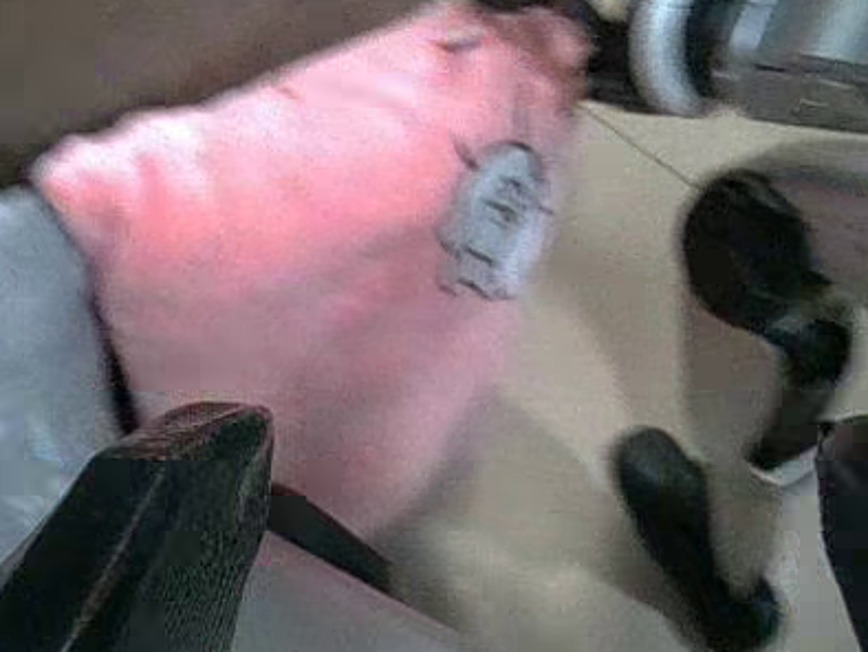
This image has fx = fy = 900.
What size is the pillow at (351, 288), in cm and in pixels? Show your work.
True size ~ 21.4 cm
Edges: (127, 369), (550, 218)
Size in pixels = sqrt((550 - 127)**2 + (369 - 218)**2) = 449 px
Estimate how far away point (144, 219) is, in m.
0.322
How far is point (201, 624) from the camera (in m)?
0.082
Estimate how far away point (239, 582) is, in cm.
9.6
